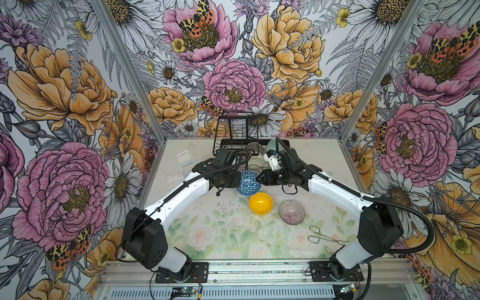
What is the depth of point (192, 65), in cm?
92.1
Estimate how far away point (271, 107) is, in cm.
110.3
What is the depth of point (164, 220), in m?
0.443
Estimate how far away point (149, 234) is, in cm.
41.5
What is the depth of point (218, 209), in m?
0.928
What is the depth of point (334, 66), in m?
0.931
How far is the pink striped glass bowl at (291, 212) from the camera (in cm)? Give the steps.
Physical span: about 11.9 cm
Opposite edges: (278, 212), (304, 212)
Span in the image = 304 - 278 = 26 px
Focal length: about 190 px
Distance = focal length * physical span / span in the image = 190 * 11.9 / 26 = 87.0 cm
